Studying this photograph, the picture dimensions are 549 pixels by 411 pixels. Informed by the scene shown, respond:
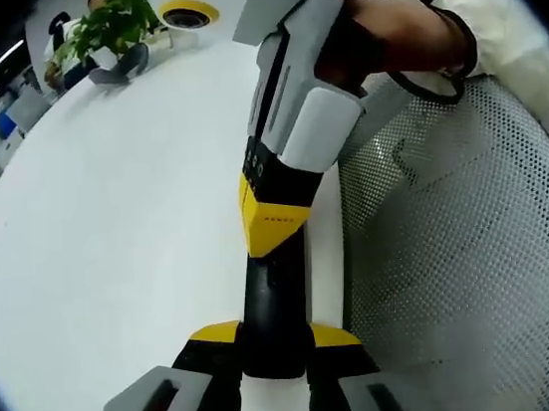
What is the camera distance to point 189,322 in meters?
0.119

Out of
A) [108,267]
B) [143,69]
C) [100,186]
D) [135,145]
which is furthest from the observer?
[143,69]

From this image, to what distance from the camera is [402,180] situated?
0.491ft

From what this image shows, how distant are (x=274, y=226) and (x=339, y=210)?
0.087 meters

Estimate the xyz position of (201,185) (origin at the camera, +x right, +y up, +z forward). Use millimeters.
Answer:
(-65, 18, 180)

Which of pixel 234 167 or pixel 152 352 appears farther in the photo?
pixel 234 167

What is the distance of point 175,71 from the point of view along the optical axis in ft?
1.150

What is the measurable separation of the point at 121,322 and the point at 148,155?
6.83 inches

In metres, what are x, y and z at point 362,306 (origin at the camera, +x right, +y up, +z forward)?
(0.064, -0.073, 0.132)

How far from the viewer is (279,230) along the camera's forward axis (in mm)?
102

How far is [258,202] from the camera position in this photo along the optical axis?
88mm

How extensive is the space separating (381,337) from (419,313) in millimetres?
33

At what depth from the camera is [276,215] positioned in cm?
9.3

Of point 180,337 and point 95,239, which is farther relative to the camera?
point 95,239

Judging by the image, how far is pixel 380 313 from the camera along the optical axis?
12.3 cm

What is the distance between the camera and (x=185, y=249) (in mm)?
148

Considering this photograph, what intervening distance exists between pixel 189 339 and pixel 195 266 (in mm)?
69

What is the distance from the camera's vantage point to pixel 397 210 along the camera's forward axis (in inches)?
5.76

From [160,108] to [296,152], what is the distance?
0.288 m

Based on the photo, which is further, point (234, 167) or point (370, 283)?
point (234, 167)

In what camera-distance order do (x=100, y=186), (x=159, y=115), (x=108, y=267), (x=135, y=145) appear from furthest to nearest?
(x=159, y=115) > (x=135, y=145) > (x=100, y=186) > (x=108, y=267)

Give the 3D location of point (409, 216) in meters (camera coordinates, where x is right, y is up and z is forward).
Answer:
(0.101, -0.007, 0.136)

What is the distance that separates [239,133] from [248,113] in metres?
0.041
